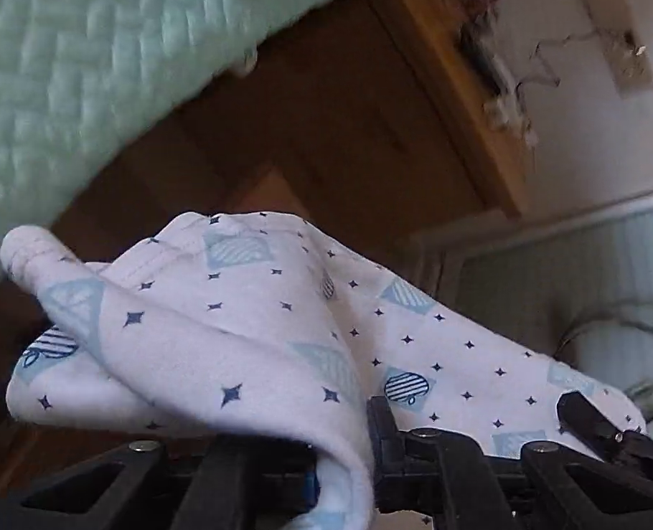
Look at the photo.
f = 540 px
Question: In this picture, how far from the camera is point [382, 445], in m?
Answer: approx. 0.106 metres

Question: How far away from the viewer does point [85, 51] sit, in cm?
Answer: approx. 22.0 centimetres

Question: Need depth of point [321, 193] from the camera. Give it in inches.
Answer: approx. 36.3 inches

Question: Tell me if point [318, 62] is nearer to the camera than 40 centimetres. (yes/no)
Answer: no

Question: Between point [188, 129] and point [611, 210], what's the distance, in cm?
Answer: approx. 86.7 centimetres

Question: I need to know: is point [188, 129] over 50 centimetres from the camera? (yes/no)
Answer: yes

